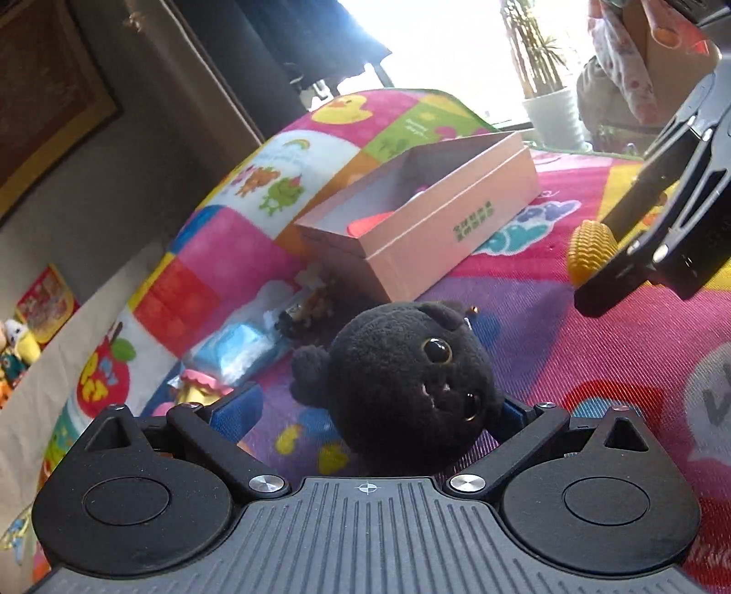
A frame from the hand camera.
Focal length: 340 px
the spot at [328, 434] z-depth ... 19.7 cm
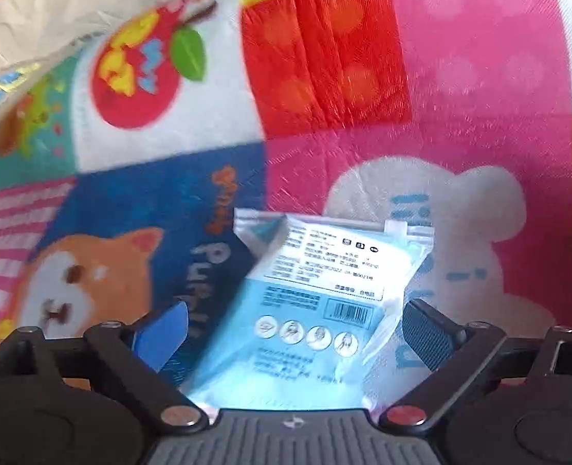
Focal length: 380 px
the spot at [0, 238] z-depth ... 30.6 cm
